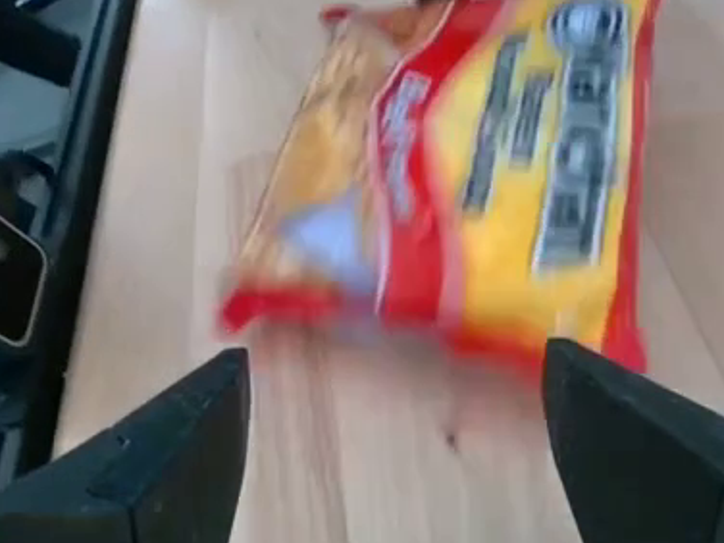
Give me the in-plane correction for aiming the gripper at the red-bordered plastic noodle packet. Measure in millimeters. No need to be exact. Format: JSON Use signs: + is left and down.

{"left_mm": -21, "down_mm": -12}

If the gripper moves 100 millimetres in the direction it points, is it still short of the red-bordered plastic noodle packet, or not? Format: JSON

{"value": false}

